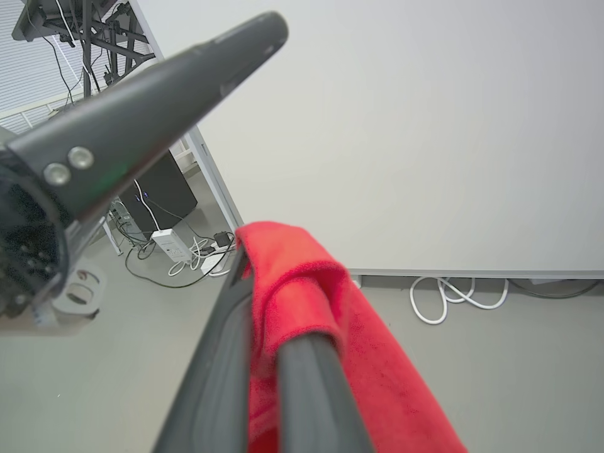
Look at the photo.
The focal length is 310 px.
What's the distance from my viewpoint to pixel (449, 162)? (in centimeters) 59.6 cm
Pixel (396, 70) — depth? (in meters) 0.545 m
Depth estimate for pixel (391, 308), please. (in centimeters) 79.0 cm
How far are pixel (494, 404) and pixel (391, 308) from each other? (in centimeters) 28.7 cm
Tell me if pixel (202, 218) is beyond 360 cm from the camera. no
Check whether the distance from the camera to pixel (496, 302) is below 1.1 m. yes
